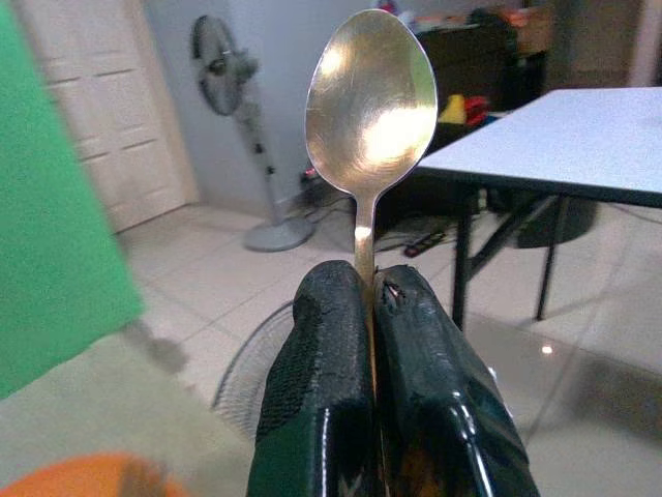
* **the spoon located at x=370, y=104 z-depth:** 12.0 centimeters
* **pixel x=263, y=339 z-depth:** 62.6 centimeters
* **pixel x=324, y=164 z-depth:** 12.4 centimeters
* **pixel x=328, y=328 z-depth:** 6.8 centimeters
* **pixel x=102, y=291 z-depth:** 36.4 centimeters
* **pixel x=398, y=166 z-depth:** 11.8 centimeters
